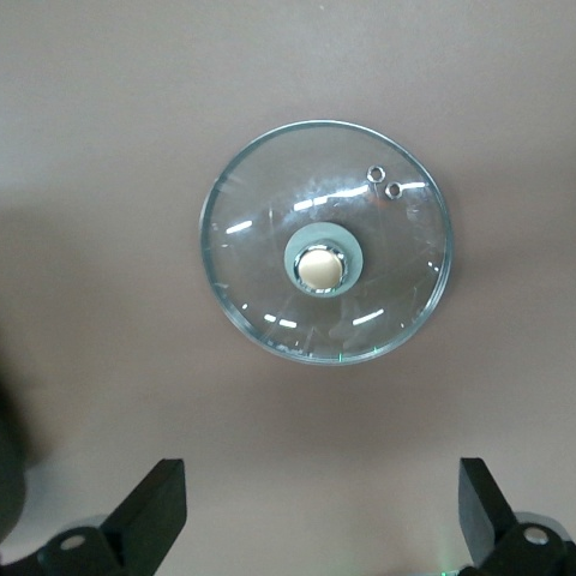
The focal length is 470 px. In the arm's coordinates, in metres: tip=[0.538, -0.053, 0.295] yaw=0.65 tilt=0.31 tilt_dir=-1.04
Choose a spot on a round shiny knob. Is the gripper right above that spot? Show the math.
Round shiny knob: at (318, 267)
Spot straight below the gripper: (351, 245)
Offset right in the image ≈ -0.026 m
Offset up in the image ≈ -0.010 m
Image right, in the arm's axes = (cos(yaw), sin(yaw)) = (cos(0.65), sin(0.65)) = (0.796, 0.605)
Image up, in the arm's axes = (-sin(yaw), cos(yaw)) = (-0.605, 0.796)
Move = offset right · image right + offset up · image up = -0.026 · (0.796, 0.605) + (-0.010) · (-0.605, 0.796) = (-0.015, -0.024) m
Goal = tip + move = (0.538, -0.053) + (-0.015, -0.024) = (0.523, -0.077) m
Length of the move = √((-0.015)² + (-0.024)²) = 0.028 m
Lined up (within 0.02 m)? 0.028 ≥ 0.02, so no
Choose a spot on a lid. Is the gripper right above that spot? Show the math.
Lid: at (327, 237)
Spot straight below the gripper: (351, 245)
Offset right in the image ≈ -0.021 m
Offset up in the image ≈ 0.009 m
Image right, in the arm's axes = (cos(yaw), sin(yaw)) = (cos(0.65), sin(0.65)) = (0.796, 0.605)
Image up, in the arm's axes = (-sin(yaw), cos(yaw)) = (-0.605, 0.796)
Move = offset right · image right + offset up · image up = -0.021 · (0.796, 0.605) + 0.009 · (-0.605, 0.796) = (-0.022, -0.006) m
Goal = tip + move = (0.538, -0.053) + (-0.022, -0.006) = (0.516, -0.059) m
Length of the move = √((-0.022)² + (-0.006)²) = 0.023 m
Lined up (within 0.02 m)? 0.023 ≥ 0.02, so no
